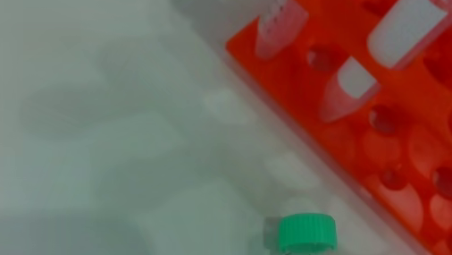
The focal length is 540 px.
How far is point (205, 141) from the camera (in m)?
0.207
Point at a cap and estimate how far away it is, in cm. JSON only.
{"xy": [308, 233], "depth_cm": 18.2}
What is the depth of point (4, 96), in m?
0.194
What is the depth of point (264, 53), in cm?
21.1
